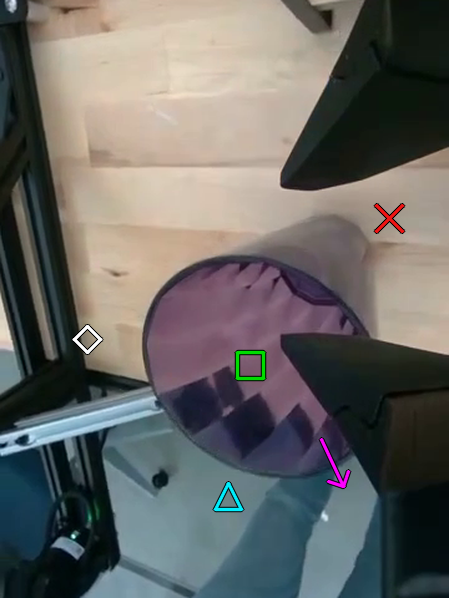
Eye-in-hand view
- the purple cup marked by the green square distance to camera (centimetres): 17
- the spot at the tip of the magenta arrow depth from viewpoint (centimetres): 128
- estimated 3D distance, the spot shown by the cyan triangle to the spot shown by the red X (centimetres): 157
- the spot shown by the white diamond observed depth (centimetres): 40
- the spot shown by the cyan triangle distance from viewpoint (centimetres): 159
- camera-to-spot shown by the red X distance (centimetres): 25
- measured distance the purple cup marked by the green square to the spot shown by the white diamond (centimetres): 27
